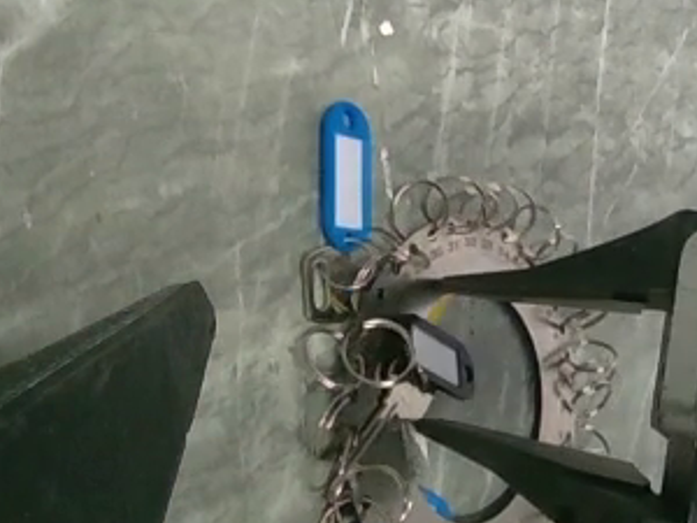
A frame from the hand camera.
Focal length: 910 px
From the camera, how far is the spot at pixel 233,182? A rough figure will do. 27 centimeters
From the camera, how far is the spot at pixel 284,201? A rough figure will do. 29 centimeters
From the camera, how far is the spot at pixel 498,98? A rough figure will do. 36 centimeters
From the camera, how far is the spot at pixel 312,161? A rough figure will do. 29 centimeters
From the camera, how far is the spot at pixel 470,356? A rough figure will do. 34 centimeters
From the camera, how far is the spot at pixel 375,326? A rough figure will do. 30 centimeters
